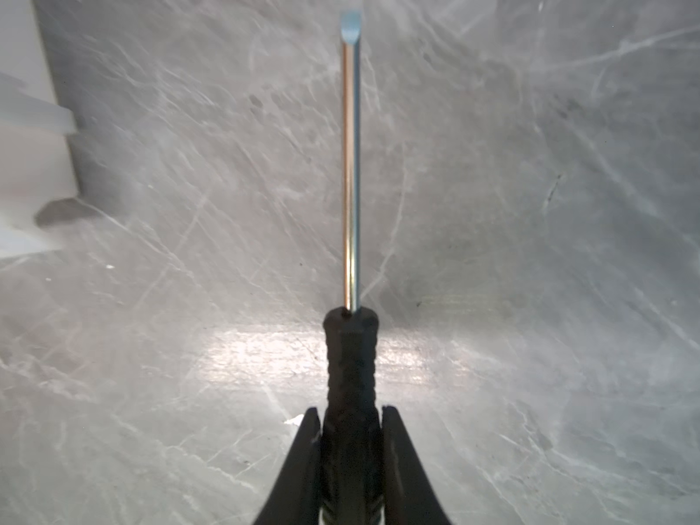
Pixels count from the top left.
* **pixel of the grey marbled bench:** (578, 226)
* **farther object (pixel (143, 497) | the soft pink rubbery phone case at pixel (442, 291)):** soft pink rubbery phone case not found
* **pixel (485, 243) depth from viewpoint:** 0.146m
